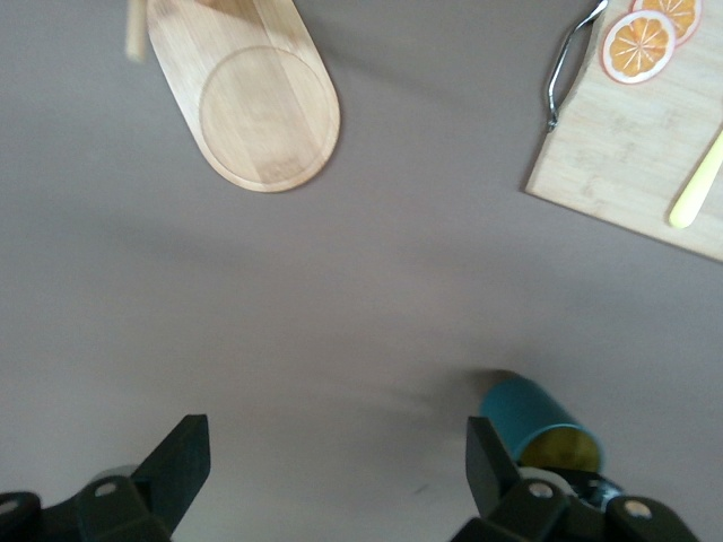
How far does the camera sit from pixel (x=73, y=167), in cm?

42.2 cm

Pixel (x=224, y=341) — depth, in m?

0.463 m

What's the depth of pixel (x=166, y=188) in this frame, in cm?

42.6 cm

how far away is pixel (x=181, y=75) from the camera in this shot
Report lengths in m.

0.394 m

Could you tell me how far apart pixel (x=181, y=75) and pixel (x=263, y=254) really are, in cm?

18.0 cm

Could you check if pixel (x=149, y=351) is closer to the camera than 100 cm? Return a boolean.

true

